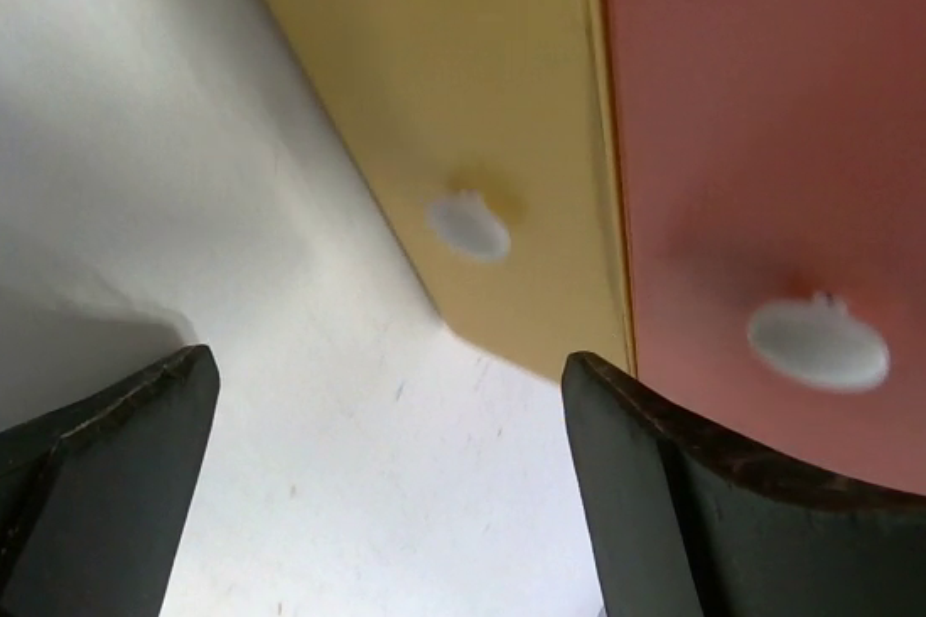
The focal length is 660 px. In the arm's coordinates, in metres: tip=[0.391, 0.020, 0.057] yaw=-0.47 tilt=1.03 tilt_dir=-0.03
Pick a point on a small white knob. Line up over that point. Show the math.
Small white knob: at (830, 351)
Spot straight below the gripper: (266, 315)
Offset right in the picture ≈ 0.014 m
Offset up in the picture ≈ 0.026 m (measured parallel to the ground, though from here the point appears below the landing spot)
Picture right, in the arm's axes = (cos(yaw), sin(yaw)) = (cos(-0.47), sin(-0.47)) = (0.892, -0.453)
Picture up, in the arm's axes = (-sin(yaw), cos(yaw)) = (0.453, 0.892)
Move = offset right × picture right + offset up × picture up = 0.014 × (0.892, -0.453) + 0.026 × (0.453, 0.892) = (0.024, 0.017) m
Target = tip + move = (0.391, 0.020) + (0.024, 0.017) = (0.415, 0.037) m
Distance to move = √(0.024² + 0.017²) = 0.029 m
Already lined up (within 0.02 m)? 0.029 ≥ 0.02, so no
